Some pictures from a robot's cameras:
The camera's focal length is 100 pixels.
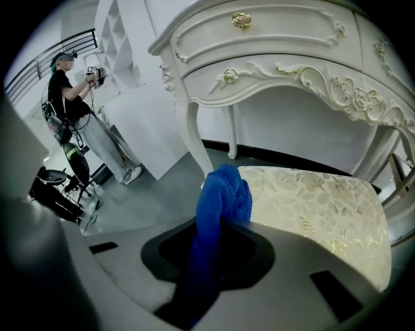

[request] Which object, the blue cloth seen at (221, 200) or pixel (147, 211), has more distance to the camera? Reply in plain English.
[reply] I think pixel (147, 211).
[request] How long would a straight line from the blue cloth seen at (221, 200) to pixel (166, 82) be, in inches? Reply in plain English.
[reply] That's roughly 14.4 inches.
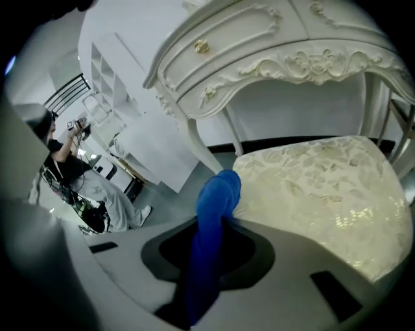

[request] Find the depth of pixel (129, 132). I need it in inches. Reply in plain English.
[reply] About 24.2 inches.
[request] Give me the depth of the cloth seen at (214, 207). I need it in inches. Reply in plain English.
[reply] 3.5 inches.
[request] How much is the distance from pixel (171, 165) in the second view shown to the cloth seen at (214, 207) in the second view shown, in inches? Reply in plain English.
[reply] I get 35.7 inches.
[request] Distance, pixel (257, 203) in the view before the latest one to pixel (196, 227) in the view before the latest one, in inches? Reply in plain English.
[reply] My estimate is 3.2 inches.
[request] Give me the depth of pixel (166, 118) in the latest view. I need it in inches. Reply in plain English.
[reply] Around 33.4 inches.
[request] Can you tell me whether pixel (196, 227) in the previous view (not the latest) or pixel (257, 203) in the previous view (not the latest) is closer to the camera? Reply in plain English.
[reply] The closer one is pixel (196, 227) in the previous view (not the latest).
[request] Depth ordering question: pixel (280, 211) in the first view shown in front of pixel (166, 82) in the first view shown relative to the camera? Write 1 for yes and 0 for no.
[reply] 1
